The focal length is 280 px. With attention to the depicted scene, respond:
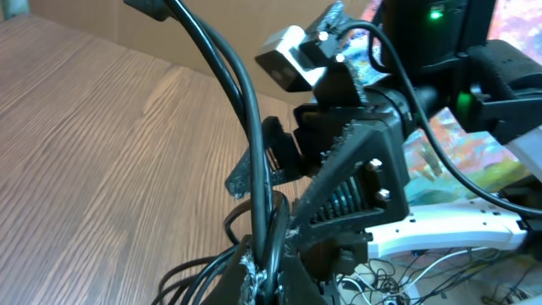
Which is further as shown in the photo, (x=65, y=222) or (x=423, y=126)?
(x=65, y=222)

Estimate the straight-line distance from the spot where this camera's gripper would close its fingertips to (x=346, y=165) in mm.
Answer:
77

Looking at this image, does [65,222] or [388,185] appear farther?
[65,222]

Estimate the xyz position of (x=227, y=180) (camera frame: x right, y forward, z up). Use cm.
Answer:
(-3.8, 23.6, -2.4)

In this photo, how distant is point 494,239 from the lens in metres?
0.35

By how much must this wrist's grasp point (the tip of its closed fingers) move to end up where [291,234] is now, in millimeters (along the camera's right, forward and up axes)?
(12, 58, -12)

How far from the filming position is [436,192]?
4.047 ft

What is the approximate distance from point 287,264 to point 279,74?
154 millimetres

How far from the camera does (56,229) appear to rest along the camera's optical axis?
0.40 m

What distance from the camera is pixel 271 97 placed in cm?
88.4

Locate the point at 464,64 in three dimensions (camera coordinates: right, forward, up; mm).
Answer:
(153, 216, 70)

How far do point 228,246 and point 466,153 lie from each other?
40.99 inches

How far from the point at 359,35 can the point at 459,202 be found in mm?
550

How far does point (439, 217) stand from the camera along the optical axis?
0.37 metres

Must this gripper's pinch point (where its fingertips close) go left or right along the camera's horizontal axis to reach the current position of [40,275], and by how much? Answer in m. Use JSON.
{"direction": "left", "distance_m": 0.300}

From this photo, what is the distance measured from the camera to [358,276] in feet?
5.04

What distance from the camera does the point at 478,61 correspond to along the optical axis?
0.21m

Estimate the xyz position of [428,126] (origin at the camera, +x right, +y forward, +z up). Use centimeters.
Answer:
(12.5, 22.0, 2.1)

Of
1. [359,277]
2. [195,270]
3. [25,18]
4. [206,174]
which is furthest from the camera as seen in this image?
[359,277]

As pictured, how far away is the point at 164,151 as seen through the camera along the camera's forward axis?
1.877ft

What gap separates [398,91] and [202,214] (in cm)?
40.2

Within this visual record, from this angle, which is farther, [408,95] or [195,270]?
[195,270]

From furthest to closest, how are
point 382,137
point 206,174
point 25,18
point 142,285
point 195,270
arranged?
point 25,18 > point 206,174 > point 195,270 > point 142,285 > point 382,137

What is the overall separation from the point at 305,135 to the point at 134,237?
0.34 metres

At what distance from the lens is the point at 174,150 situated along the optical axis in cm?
58.4

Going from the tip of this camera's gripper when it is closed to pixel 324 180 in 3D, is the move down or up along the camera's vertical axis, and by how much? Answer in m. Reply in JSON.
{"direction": "up", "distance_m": 0.019}

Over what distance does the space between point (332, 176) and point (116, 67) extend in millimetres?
728
